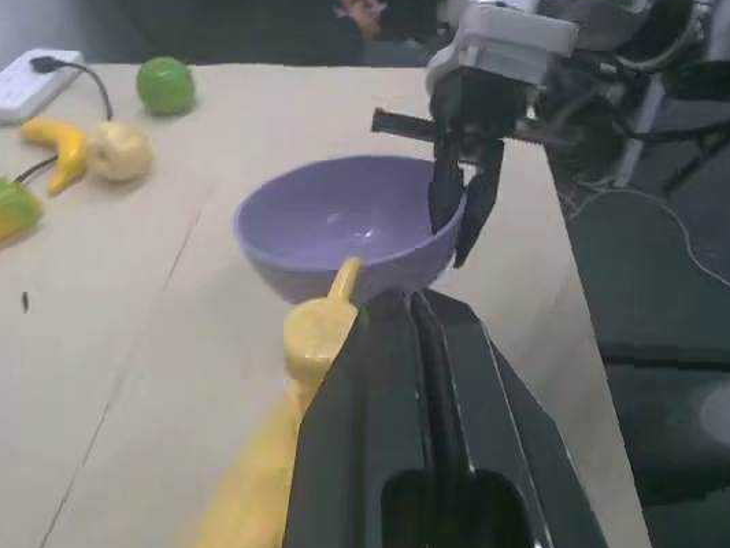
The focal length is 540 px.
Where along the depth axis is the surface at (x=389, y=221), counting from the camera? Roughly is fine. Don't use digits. thirty-six centimetres
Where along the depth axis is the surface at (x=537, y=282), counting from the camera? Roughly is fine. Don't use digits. forty-six centimetres
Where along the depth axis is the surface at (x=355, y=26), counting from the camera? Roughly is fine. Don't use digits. one hundred three centimetres
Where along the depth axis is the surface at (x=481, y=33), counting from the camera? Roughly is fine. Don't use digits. twenty-six centimetres
